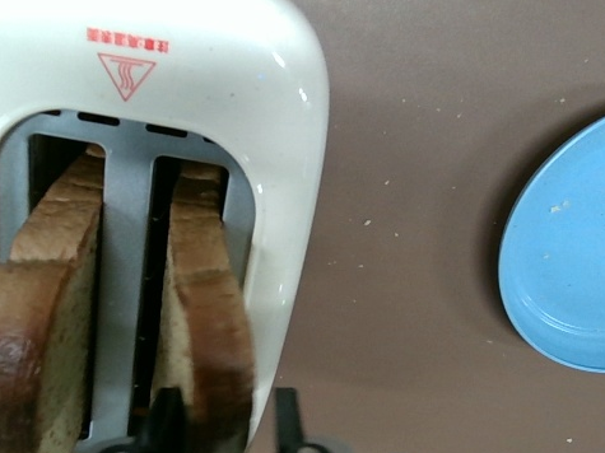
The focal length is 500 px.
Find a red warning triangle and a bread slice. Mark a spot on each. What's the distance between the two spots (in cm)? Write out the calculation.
Red warning triangle: pixel (129, 71), depth ≈ 14.5 cm
Bread slice: pixel (27, 356), depth ≈ 12.9 cm
Offset in the image plane ≈ 8.3 cm
Depth offset = 14.5 - 12.9 = 1.6 cm
Total distance = sqrt(offset in the image plane^2 + depth offset^2) = sqrt(8.3^2 + 1.6^2) = 8.5 cm
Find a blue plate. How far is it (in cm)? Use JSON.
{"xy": [581, 246], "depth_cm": 33.2}
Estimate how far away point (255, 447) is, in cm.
41.4
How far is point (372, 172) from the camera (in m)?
0.324
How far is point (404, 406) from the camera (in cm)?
39.7
